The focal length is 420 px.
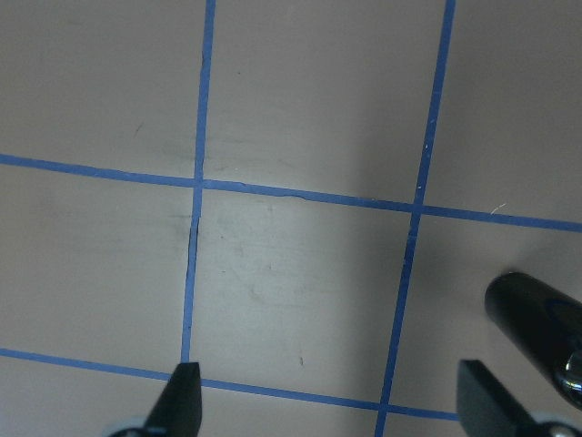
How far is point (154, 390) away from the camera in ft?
1.69

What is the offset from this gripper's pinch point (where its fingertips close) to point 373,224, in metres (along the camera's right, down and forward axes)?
(0.074, -0.051, 0.301)

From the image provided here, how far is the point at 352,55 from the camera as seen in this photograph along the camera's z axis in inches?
17.03

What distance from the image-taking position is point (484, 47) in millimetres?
423

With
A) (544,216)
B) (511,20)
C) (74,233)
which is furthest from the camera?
(74,233)

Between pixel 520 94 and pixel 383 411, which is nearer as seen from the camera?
pixel 520 94

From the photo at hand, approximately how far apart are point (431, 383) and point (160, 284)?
33.5cm

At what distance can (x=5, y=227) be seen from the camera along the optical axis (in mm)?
490

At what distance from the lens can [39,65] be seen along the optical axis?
455 millimetres

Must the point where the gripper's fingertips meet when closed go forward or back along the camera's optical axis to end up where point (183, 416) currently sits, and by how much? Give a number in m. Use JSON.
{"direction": "back", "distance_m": 0.036}

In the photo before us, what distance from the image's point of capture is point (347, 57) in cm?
43.3

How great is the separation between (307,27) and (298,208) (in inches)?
7.40

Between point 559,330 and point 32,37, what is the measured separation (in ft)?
1.92

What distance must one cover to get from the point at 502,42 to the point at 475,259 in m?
0.23

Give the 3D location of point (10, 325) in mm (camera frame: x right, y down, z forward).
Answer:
(-348, 131, 512)

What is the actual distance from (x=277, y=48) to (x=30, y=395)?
1.695ft

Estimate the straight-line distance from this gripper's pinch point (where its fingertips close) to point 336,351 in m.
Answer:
0.34

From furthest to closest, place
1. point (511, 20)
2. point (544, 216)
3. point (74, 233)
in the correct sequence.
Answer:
point (74, 233)
point (544, 216)
point (511, 20)

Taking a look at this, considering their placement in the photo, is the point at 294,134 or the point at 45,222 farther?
the point at 45,222

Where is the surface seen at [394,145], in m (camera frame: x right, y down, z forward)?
(0.105, -0.077, 0.445)

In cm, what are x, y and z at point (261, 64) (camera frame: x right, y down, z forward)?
(-3.5, -16.1, 44.0)

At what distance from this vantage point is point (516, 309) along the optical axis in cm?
40.2

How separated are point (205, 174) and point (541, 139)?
356mm

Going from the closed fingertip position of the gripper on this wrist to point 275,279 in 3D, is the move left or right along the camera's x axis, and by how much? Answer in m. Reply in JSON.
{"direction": "left", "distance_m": 0.033}

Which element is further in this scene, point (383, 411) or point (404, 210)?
point (383, 411)

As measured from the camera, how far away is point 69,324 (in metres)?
0.51

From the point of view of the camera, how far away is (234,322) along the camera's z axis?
0.49 m
